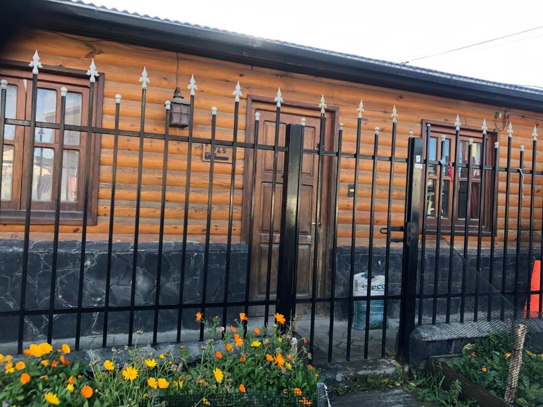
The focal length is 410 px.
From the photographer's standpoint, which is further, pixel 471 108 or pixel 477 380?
pixel 471 108

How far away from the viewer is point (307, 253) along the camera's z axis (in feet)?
19.3

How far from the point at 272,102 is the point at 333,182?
139cm

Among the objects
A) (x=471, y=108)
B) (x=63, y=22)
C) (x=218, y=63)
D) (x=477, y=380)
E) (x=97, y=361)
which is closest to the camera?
(x=97, y=361)

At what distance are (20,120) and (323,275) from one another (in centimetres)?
439

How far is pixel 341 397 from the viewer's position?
10.6 ft

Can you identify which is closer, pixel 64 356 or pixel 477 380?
pixel 64 356

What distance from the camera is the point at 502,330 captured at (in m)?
3.65

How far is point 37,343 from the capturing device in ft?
12.6

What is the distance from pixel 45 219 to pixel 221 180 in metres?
2.02

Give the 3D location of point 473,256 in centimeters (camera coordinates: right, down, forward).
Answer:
(315, 82, 635)

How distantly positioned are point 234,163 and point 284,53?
2681mm

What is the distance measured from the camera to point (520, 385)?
10.5 ft

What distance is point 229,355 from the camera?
2547 mm

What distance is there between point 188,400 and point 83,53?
13.4ft

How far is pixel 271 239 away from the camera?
126 inches

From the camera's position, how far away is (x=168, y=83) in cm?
499

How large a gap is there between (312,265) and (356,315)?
2.97 ft

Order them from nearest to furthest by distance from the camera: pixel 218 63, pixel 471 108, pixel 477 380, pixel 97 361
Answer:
pixel 97 361 < pixel 477 380 < pixel 218 63 < pixel 471 108

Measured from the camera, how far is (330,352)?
3.30 meters

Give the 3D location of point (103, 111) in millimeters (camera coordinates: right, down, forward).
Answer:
(-1945, -1072, 4723)

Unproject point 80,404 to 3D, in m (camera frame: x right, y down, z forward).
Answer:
(-0.94, 0.99, 2.00)

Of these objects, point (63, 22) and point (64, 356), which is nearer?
point (64, 356)
